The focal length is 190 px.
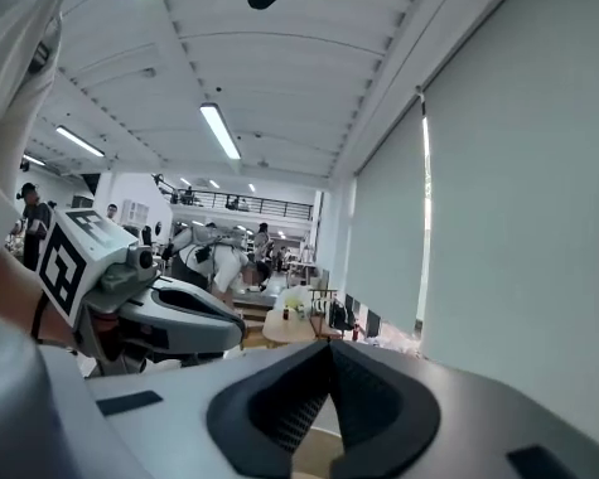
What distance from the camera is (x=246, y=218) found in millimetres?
5532

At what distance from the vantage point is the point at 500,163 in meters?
0.519

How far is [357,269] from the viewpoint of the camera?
234.2 cm

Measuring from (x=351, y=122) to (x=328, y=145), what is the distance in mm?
668

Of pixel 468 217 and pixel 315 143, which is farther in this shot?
pixel 315 143

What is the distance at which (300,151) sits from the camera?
10.447 feet

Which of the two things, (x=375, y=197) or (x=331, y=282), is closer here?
(x=375, y=197)

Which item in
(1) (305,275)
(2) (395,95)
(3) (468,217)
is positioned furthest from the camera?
(1) (305,275)

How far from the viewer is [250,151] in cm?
333.9

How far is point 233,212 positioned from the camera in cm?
550.4

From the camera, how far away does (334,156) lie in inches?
124.35

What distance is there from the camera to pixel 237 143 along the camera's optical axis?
3080mm

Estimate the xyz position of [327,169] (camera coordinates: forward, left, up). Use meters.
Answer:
(3.684, -0.534, 1.419)

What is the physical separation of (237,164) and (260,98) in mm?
1817

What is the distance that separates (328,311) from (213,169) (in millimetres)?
3851

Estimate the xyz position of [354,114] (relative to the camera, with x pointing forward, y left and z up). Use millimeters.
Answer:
(2048, -638, 1568)

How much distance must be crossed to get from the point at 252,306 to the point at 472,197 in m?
3.696

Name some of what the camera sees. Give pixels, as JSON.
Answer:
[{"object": "window blind", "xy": [579, 178]}]
